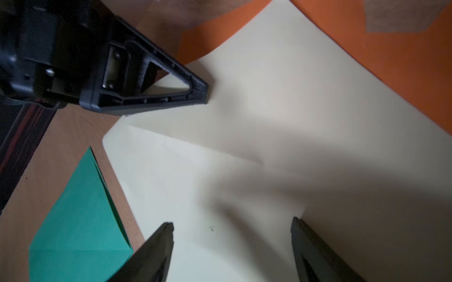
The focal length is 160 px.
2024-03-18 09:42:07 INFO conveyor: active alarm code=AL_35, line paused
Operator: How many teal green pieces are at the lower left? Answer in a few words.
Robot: Just one
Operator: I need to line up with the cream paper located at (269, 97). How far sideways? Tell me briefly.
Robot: 0.030 metres to the right, approximately.
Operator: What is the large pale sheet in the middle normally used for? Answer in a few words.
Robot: Writing, drawing or folding
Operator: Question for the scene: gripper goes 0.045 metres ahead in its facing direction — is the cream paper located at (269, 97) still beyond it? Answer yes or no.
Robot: Yes.
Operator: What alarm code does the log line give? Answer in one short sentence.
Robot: The alarm code is AL_35.
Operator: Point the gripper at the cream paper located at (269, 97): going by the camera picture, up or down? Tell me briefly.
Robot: That's a move up.
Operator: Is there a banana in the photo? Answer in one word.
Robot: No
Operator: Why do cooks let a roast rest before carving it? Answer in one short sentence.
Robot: Resting lets the juices settle so the meat stays moist when it is cut.
